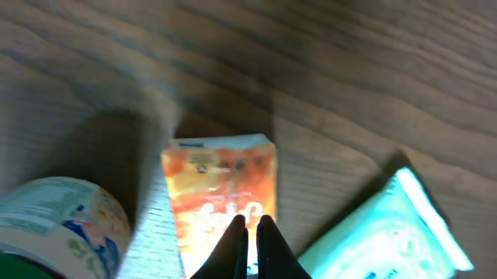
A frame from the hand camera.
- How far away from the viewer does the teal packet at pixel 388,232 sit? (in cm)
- 15.0 centimetres
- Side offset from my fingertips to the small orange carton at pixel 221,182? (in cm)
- Left: 1.2 centimetres
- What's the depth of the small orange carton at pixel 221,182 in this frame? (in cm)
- 11.4 centimetres
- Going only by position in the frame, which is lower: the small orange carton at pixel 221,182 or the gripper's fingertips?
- The gripper's fingertips
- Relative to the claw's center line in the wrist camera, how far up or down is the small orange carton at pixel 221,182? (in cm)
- Up: 0.5 centimetres
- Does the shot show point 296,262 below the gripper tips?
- Yes
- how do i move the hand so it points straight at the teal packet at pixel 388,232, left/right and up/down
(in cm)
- Right: 8.4 centimetres, down: 4.4 centimetres
